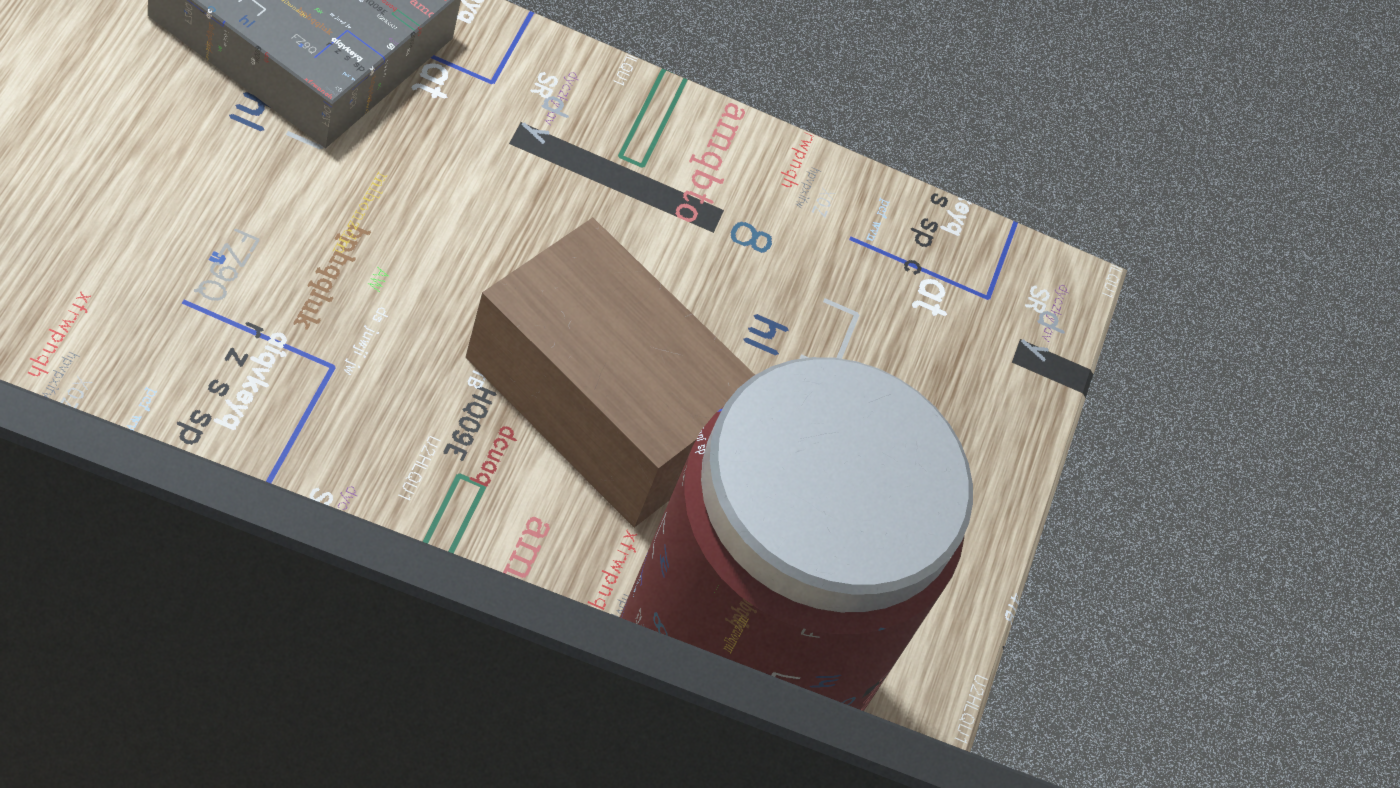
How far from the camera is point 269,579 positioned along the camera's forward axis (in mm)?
326

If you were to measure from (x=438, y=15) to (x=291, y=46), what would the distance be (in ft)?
0.19

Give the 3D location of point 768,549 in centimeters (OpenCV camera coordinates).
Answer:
(1.9, 4.2, 66.9)

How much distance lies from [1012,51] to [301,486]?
1.46 metres

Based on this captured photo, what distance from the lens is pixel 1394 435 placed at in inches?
80.43

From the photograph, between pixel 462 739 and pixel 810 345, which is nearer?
pixel 462 739

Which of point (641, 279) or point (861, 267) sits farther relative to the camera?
point (861, 267)

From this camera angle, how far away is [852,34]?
214.6cm

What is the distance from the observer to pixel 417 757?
35.7 cm

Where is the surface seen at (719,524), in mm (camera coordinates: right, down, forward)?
(5, 36, 680)

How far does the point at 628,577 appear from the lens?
0.82 metres

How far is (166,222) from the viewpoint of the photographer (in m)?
0.85

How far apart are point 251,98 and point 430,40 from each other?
0.227ft

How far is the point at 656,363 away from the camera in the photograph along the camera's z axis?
2.688ft

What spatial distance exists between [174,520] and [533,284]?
507mm

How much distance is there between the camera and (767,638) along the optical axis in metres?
0.69

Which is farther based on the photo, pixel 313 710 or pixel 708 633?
pixel 708 633
